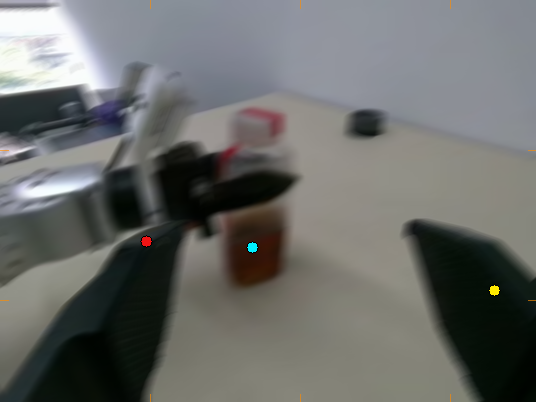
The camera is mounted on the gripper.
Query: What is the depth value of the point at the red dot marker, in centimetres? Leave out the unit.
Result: 7.7
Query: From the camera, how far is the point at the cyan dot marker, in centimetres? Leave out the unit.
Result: 26.9
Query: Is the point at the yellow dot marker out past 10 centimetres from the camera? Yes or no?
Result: no
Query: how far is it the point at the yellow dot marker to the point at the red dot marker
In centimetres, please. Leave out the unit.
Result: 7.5
